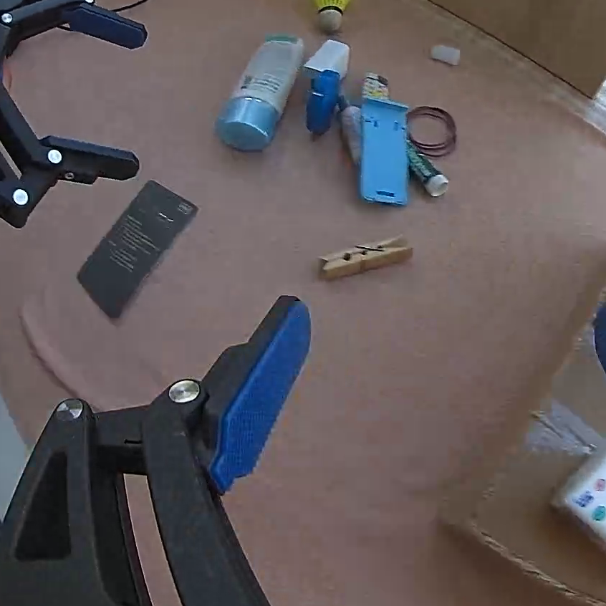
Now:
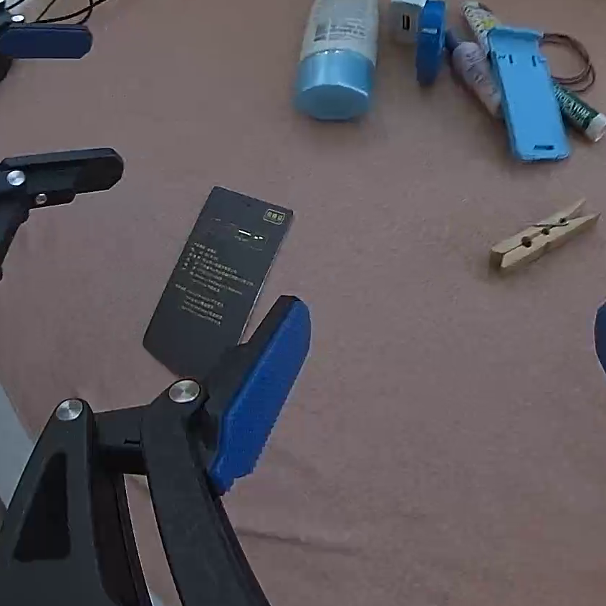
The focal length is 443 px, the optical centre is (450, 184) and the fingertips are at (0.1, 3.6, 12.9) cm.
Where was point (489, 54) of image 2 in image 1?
[361, 117]
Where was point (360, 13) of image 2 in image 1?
[280, 71]
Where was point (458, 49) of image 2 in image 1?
[346, 110]
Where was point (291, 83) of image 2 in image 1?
[217, 115]
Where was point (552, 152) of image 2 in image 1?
[392, 198]
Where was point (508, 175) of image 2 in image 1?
[356, 210]
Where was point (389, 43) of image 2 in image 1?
[300, 96]
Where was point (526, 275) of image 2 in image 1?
[344, 282]
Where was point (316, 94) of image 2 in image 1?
[231, 127]
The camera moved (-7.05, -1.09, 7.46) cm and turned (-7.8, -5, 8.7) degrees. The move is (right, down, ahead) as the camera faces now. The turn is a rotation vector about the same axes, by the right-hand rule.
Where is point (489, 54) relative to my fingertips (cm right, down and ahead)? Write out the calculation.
Match in image 1: (361, 117)
Lens distortion: small
Corrected for the turn = (361, 117) rotated by (7.8, 5, -8.7) degrees = (385, 67)
Shift in x = 385 - 489 = -104 px
Pixels from centre = 385 - 450 = -65 px
Depth = (focal length × move right - pixels from centre × move ahead) / shift = (443 × (-7.05) - (-65) × 7.46) / (-104) = (-3123.15 - (-484.9)) / (-104) = -2638.25 / (-104) = 25.4 cm
Right of the camera ≈ 2.3 cm
Down from the camera ≈ -7.7 cm
From the fingertips = (right, down, depth) - fingertips = (2.3, -7.7, 25.4) - (0.1, 3.6, 12.9) = (2.2, -11.3, 12.5) cm
If I closed now, would that point be between the fingertips? no
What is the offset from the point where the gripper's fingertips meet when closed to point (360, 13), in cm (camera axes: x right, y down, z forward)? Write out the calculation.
Match in image 1: (280, 71)
Lens distortion: too large to triangulate
Depth ≈ 26.4 cm
Right of the camera ≈ -5.7 cm
Down from the camera ≈ -11.0 cm
From the fingertips = (right, down, depth) - fingertips = (-5.7, -11.0, 26.4) - (0.1, 3.6, 12.9) = (-5.8, -14.6, 13.5) cm
If I closed now, would that point be between the fingertips? no
